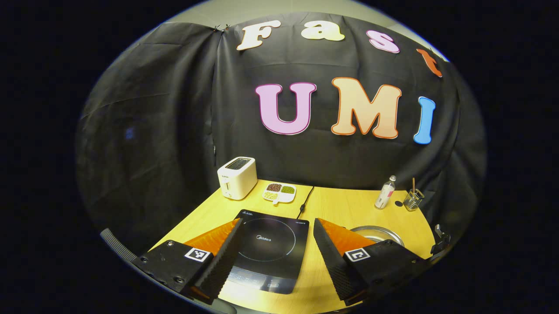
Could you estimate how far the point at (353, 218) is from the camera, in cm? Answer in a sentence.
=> Measured from the camera, the point at (353, 218) is 45.6 centimetres away.
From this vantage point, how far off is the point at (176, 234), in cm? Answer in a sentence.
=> The depth of the point at (176, 234) is 33.9 centimetres.
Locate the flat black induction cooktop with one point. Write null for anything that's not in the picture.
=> (267, 248)
